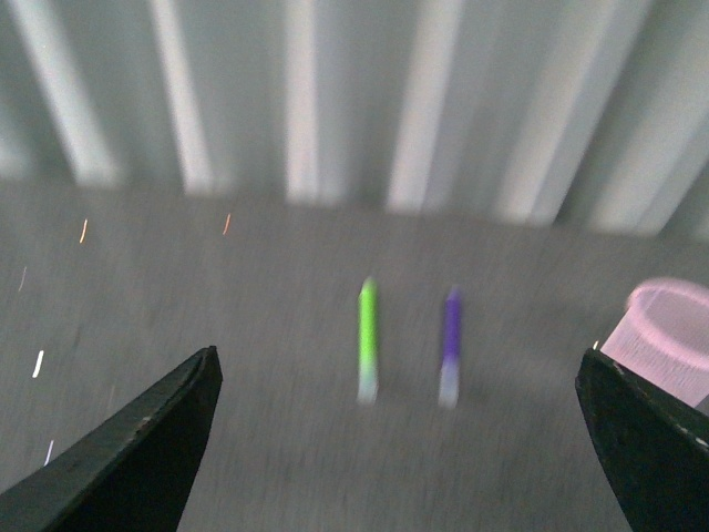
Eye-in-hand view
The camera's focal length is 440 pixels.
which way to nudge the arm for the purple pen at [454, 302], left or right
Right.

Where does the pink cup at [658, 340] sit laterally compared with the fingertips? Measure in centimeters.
22.0 centimeters right.

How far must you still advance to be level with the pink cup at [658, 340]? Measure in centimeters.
18.2 centimeters.

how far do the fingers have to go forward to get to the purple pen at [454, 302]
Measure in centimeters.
32.4 centimeters.

